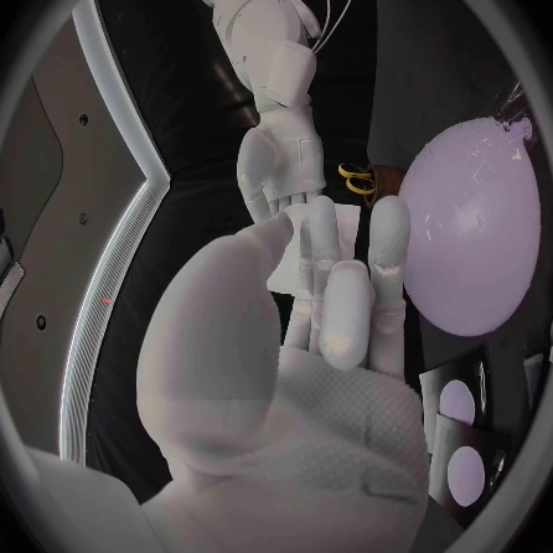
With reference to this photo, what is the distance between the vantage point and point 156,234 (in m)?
0.995

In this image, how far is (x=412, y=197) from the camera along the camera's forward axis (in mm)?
111

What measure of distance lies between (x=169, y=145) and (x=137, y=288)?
912 mm

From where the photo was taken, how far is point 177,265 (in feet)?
2.783

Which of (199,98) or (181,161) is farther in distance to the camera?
(181,161)

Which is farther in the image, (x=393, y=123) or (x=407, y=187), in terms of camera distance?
(x=393, y=123)

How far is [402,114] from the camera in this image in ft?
0.857

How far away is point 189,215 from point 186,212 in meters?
0.042

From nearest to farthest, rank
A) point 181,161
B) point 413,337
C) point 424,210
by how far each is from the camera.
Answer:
point 424,210, point 413,337, point 181,161

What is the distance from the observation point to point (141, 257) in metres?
0.943

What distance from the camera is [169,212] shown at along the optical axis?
3.474ft

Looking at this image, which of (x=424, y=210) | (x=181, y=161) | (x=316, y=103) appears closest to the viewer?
(x=424, y=210)

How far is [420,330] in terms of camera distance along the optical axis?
0.859 feet

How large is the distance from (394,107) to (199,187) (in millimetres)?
1206

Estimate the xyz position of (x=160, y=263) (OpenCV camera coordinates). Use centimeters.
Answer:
(-71.1, -6.0, 88.6)

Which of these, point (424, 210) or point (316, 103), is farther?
point (316, 103)

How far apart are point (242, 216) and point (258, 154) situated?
79.3 centimetres

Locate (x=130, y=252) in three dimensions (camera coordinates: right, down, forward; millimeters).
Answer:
(-1067, -134, 949)

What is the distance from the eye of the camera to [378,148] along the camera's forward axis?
425 millimetres

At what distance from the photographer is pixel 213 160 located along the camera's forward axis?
3.658 ft

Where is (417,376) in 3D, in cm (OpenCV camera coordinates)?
(28.8, 16.7, 25.0)

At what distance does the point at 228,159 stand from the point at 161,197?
2.043 feet

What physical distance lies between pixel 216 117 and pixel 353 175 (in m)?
1.058
